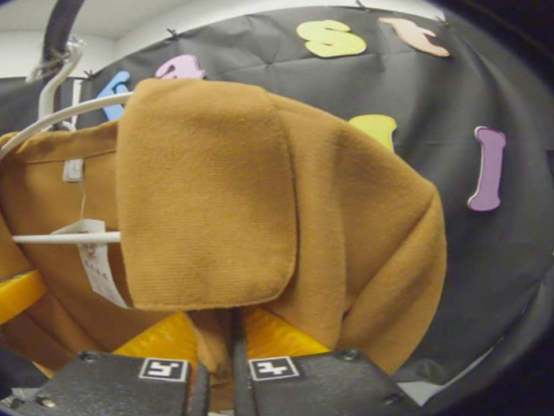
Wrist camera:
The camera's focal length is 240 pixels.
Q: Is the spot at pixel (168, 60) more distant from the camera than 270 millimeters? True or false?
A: True
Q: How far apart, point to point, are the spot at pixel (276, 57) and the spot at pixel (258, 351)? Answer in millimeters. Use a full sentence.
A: The spot at pixel (258, 351) lies at a distance from the spot at pixel (276, 57) of about 721 millimeters.
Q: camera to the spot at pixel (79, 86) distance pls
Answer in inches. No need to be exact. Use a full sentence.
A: The distance between the lens and the spot at pixel (79, 86) is 27 inches.
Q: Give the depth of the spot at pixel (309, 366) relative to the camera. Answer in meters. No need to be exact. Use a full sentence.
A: Relative to the camera, the spot at pixel (309, 366) sits at a depth of 0.07 meters.
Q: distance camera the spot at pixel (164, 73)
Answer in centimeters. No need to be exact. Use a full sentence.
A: The estimated depth of the spot at pixel (164, 73) from the camera is 63 centimeters.
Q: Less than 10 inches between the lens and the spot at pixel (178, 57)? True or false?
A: False
